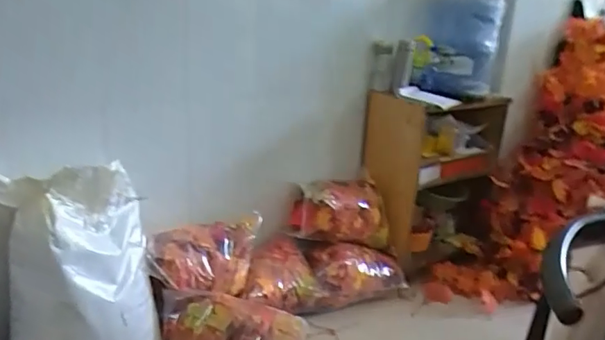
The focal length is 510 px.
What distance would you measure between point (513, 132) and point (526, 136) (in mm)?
65

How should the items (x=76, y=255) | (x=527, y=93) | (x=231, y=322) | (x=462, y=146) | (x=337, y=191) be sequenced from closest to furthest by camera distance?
(x=76, y=255) → (x=231, y=322) → (x=337, y=191) → (x=462, y=146) → (x=527, y=93)

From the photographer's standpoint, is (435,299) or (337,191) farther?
(435,299)

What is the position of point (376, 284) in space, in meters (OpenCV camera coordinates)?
(0.286, 0.444, 1.967)

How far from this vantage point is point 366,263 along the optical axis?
6.399ft

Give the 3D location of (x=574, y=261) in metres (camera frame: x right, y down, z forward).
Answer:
(0.540, 0.182, 1.009)

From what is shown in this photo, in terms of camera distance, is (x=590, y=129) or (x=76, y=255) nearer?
(x=76, y=255)

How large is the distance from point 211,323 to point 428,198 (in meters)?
1.149

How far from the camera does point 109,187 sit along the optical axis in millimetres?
1356

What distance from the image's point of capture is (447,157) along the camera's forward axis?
2070mm

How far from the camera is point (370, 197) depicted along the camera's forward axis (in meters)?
2.015

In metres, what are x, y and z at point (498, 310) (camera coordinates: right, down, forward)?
(0.751, 0.538, 1.951)

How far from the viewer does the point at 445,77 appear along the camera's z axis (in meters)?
2.186

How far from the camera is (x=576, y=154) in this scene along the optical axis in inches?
84.76

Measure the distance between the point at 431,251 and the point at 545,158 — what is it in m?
0.648

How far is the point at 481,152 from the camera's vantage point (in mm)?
2114

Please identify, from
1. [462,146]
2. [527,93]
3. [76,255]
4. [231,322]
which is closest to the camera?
[76,255]

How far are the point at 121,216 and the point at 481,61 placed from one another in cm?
160.1

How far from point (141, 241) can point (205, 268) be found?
0.696 ft

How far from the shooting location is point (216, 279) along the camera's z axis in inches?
62.19

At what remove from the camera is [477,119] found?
2120 millimetres

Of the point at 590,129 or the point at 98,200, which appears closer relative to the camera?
the point at 98,200

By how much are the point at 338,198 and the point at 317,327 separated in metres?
0.472
